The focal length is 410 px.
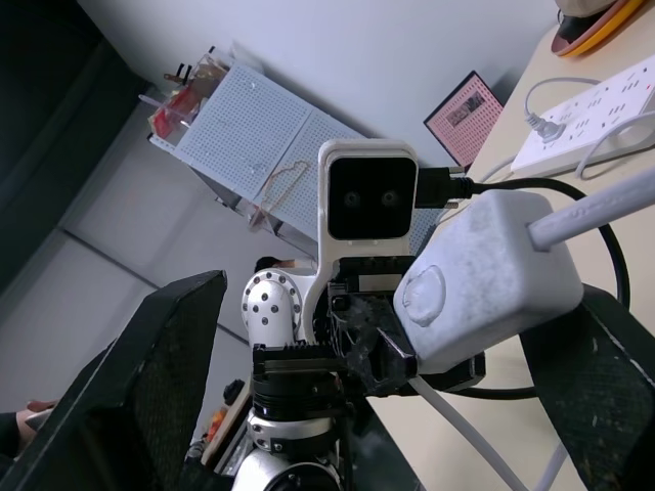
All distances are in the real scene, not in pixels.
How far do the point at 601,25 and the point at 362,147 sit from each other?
61.6 centimetres

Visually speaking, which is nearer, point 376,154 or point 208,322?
point 208,322

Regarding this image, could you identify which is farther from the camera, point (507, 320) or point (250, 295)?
point (250, 295)

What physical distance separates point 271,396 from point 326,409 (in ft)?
0.114

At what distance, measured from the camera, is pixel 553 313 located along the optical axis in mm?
70

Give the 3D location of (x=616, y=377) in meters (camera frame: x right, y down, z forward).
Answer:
(0.047, 0.021, 0.063)

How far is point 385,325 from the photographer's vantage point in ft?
0.327

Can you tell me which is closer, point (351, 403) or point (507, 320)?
point (507, 320)

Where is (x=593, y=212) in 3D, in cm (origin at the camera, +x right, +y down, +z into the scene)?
(4.3, -0.5, 6.3)

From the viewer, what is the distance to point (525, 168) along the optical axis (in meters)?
0.534

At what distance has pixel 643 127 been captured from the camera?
36.1cm

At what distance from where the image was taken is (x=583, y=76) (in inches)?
23.39

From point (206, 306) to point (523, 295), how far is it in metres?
0.062

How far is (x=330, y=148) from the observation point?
0.601 feet

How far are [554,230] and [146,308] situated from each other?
0.072m

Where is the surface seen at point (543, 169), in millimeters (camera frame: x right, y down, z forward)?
(278, -95, 502)

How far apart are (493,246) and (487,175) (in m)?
0.671

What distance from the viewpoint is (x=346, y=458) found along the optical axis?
0.871 ft

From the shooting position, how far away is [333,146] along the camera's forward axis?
183mm

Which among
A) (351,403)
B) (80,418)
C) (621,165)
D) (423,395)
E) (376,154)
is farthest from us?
(621,165)

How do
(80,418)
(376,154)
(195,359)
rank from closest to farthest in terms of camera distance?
(80,418) → (195,359) → (376,154)

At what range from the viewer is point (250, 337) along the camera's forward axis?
28.7 centimetres

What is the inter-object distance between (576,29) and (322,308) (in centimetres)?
70.0
